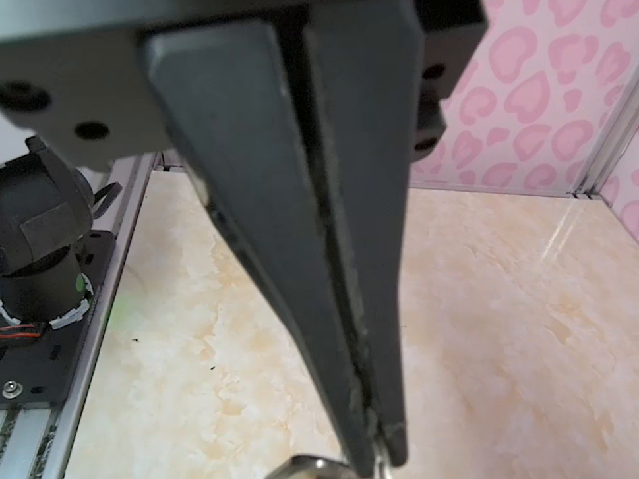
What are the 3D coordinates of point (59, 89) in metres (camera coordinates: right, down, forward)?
(-0.041, -0.022, 0.081)

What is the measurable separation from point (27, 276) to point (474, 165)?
643 millimetres

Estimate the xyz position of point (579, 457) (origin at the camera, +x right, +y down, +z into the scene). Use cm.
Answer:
(24.2, 18.9, 36.6)

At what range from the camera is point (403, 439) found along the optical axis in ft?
0.279

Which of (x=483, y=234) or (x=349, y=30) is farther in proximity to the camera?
(x=483, y=234)

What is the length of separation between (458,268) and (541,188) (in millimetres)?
361

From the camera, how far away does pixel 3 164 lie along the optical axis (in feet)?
1.122

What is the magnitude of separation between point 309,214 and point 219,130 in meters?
0.019

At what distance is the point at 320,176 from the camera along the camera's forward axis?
87mm

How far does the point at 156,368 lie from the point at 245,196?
1.227 ft

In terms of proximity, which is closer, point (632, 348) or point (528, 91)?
point (632, 348)

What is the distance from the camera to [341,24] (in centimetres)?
7.8

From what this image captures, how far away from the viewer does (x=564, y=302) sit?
0.519 m

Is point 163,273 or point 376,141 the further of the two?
point 163,273

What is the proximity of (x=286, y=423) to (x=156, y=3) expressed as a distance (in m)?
0.352

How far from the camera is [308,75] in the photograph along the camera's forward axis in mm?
82

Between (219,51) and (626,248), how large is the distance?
0.726 m

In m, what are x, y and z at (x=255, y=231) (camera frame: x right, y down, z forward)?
(-0.010, -0.001, 0.077)

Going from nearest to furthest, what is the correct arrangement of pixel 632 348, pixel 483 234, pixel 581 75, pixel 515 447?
pixel 515 447 → pixel 632 348 → pixel 483 234 → pixel 581 75

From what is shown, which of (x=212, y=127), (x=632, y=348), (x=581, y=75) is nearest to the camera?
(x=212, y=127)

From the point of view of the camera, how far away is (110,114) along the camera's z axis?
0.297 feet

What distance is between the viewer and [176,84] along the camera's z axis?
7.4cm

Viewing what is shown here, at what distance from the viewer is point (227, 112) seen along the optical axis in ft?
0.247
